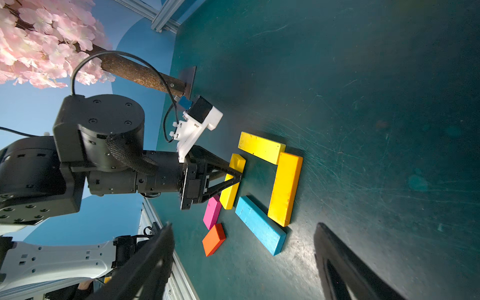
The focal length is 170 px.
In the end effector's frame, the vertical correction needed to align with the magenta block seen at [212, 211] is 7.0 inches down.
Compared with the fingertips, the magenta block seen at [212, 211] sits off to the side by 2.2 inches to the left.
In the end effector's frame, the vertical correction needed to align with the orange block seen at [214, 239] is 8.3 inches down.
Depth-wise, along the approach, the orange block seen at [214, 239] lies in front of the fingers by 5.9 inches.
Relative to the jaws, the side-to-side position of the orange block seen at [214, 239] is 2.0 inches to the left.
